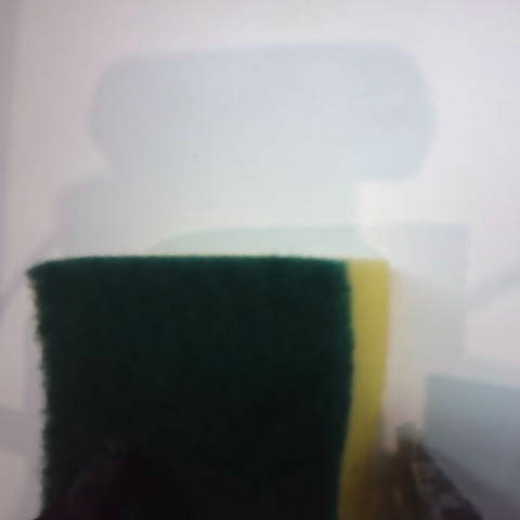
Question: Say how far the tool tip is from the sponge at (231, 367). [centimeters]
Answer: 2.0 cm

